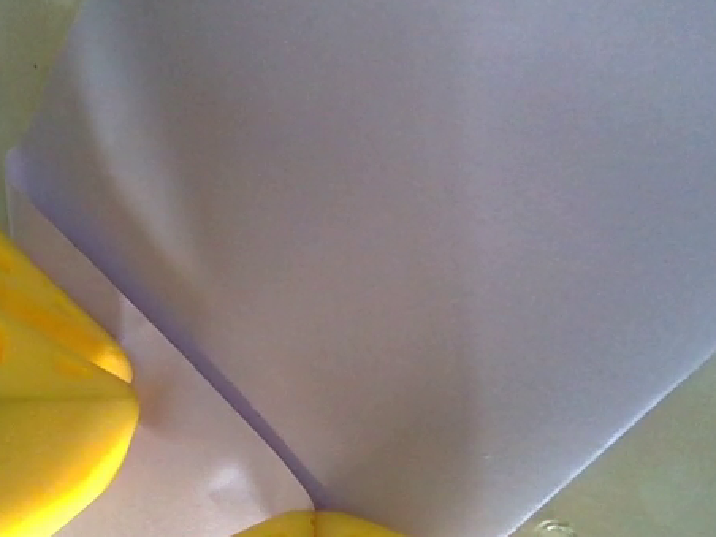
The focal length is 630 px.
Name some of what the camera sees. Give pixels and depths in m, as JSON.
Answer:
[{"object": "paper", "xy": [436, 208], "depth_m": 0.082}]

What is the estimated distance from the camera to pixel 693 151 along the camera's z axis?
2.83 inches

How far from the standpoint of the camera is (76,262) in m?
0.102

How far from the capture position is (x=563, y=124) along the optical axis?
0.076 m

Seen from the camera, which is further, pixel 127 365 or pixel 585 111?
pixel 127 365

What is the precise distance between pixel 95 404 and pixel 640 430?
66mm

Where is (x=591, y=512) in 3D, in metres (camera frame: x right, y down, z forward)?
(0.029, 0.031, 0.079)

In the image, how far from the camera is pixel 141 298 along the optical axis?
9.8 cm

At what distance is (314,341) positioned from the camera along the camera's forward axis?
8.9 centimetres

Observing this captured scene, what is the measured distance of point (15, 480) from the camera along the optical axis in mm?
62

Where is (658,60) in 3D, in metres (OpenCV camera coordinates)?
(0.033, -0.023, 0.072)

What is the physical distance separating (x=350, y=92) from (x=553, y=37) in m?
0.025

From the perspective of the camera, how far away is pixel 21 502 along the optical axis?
0.064 meters

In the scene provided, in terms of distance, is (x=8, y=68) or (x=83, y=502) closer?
(x=83, y=502)

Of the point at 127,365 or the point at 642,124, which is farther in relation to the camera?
the point at 127,365

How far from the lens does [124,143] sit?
0.096m

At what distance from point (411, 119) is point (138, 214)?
45mm
